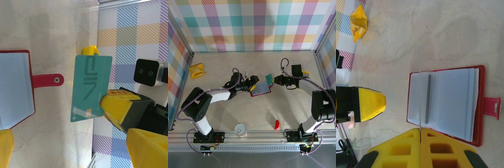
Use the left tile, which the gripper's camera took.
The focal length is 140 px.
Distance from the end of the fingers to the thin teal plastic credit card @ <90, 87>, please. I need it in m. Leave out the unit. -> 0.090
